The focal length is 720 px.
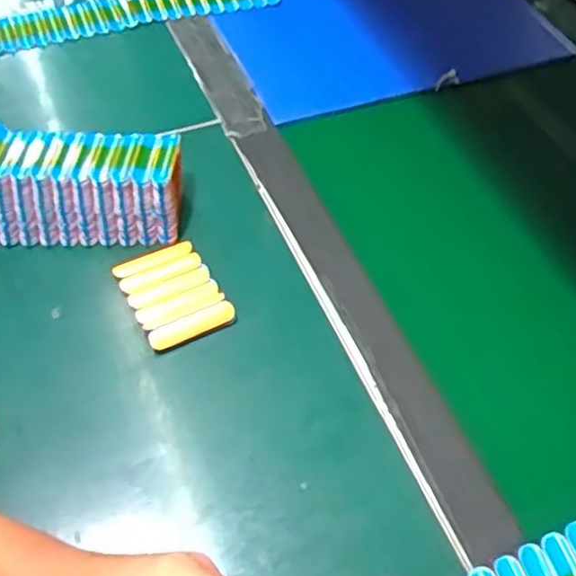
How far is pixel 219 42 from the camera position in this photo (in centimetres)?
71.1

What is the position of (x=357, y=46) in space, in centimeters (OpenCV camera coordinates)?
(8.3, -29.0, 87.2)

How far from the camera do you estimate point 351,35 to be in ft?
2.830

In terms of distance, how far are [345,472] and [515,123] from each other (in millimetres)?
473

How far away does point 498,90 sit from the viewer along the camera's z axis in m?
0.736

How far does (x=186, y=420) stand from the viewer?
0.467 meters

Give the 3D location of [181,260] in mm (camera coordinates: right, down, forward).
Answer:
(-82, -21, 547)

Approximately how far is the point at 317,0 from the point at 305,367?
1.669ft

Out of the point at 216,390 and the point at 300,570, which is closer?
the point at 300,570

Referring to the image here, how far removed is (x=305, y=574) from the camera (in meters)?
0.405

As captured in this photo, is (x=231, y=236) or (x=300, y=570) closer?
(x=300, y=570)

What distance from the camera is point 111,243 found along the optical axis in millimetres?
554

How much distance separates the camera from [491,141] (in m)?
0.768

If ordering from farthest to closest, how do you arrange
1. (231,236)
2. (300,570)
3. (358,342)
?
(231,236), (358,342), (300,570)

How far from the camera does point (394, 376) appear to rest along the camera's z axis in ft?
1.604

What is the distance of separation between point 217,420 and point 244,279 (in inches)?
4.57

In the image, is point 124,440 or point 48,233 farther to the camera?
point 48,233

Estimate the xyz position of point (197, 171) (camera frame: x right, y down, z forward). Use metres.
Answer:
(-0.077, -0.099, 0.610)

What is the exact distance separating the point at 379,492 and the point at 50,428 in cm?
21.0

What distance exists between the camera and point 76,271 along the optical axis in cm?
54.1

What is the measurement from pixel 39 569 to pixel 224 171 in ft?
1.200

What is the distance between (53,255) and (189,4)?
0.359m

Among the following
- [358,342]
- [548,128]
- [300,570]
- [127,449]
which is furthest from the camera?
[548,128]
